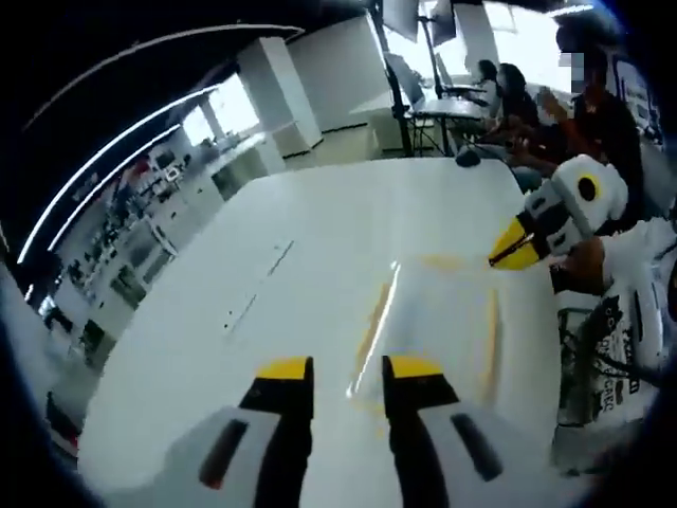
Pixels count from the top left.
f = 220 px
Next: depth of point (x=202, y=240) minus depth of point (x=326, y=343). Report lengths in centimetres. Answer: 44.8cm.
Compared to point (x=437, y=241), how much farther from the lens is point (x=166, y=204), in centimetres? Answer: About 169.6cm.
What's the depth of point (x=224, y=314) in this frame, in centimetres? Answer: The depth is 43.9cm.
Is distance camera to point (x=278, y=130) smaller than 600cm? (yes/no) Answer: yes
the depth at point (x=305, y=127), in centimetres? Answer: 397.1cm, roughly.
